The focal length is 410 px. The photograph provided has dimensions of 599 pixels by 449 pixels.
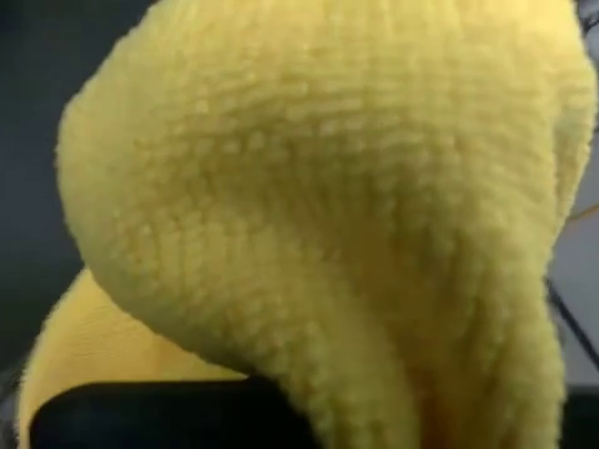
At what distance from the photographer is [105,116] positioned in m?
0.069

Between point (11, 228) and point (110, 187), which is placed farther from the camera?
point (11, 228)

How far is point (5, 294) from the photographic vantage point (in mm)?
220

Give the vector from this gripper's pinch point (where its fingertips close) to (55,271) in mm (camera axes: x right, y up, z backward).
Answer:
(-153, -7, -124)

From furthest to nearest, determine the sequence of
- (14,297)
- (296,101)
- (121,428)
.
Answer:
1. (14,297)
2. (296,101)
3. (121,428)

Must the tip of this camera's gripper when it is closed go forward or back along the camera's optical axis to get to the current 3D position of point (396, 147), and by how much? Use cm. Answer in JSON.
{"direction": "back", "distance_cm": 5.3}

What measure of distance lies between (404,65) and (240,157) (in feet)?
0.090

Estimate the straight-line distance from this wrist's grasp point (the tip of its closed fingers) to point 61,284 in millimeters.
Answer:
195

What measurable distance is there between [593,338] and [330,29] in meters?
2.423

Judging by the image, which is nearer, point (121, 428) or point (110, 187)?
point (121, 428)

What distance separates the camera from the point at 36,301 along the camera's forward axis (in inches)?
8.90

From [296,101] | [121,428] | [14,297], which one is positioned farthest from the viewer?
[14,297]

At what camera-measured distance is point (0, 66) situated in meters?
0.239

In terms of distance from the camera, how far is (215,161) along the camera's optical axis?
2.48 inches

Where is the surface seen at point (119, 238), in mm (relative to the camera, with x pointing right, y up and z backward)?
(-30, -2, -68)

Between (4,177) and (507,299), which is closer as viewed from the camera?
(507,299)

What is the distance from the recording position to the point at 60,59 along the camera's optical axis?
0.254m

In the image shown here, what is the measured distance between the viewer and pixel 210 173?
6.3 cm

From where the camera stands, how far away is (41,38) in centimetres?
25.2

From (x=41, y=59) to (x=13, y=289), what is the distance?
13.7 centimetres

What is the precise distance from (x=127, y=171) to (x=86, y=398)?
0.040m

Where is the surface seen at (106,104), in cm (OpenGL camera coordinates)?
(-3.2, 2.0, -6.9)

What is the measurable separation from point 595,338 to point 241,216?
2.443m

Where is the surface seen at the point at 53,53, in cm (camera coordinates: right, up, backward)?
(-15.0, 10.5, -25.3)

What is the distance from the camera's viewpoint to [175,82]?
63 mm
